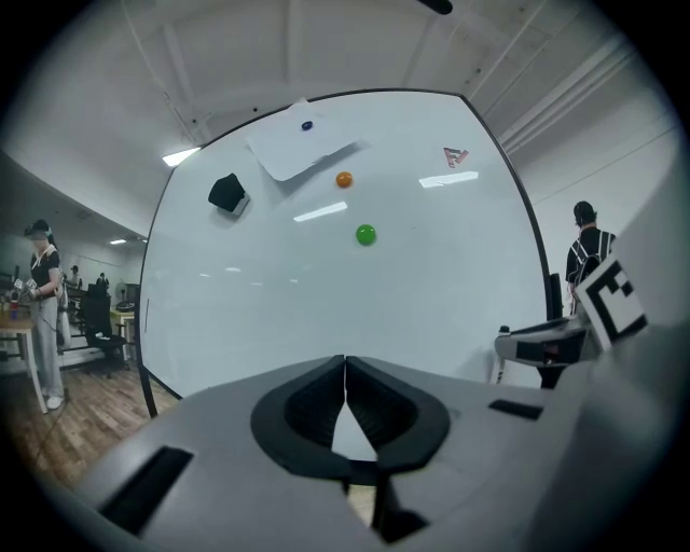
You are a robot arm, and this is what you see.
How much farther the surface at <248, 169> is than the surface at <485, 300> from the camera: 13.2 cm.
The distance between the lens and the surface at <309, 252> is 26.9 cm.
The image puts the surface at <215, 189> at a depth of 29.6 cm.
